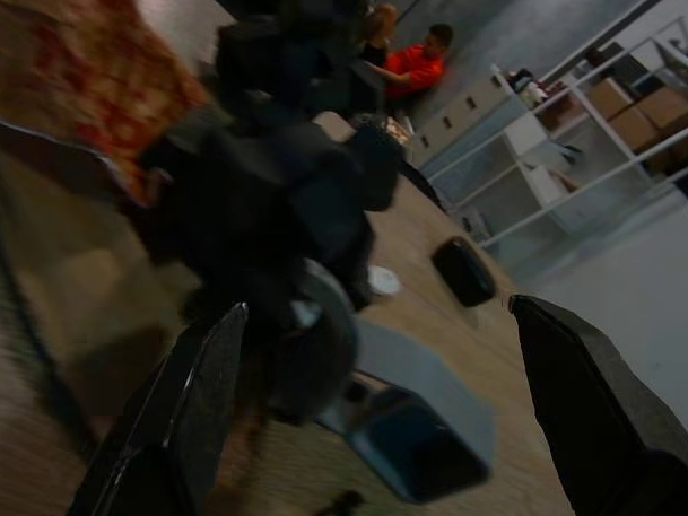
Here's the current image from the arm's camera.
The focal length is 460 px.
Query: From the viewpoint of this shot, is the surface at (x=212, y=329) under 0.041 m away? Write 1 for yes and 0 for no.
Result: 0
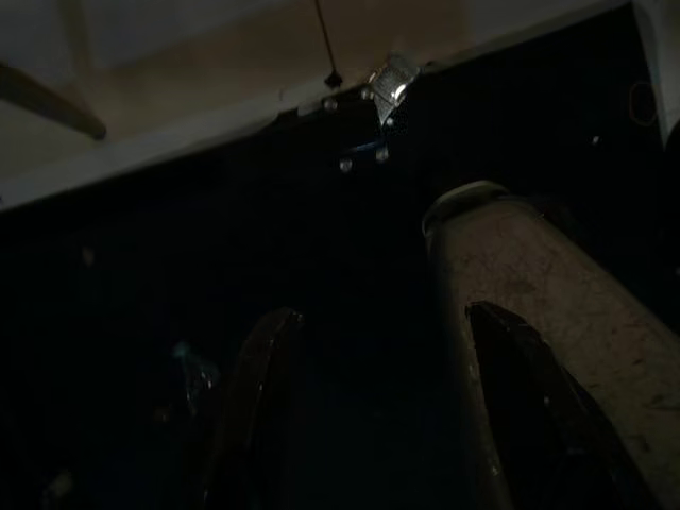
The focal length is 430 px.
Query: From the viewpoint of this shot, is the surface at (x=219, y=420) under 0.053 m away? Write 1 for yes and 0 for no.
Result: 0
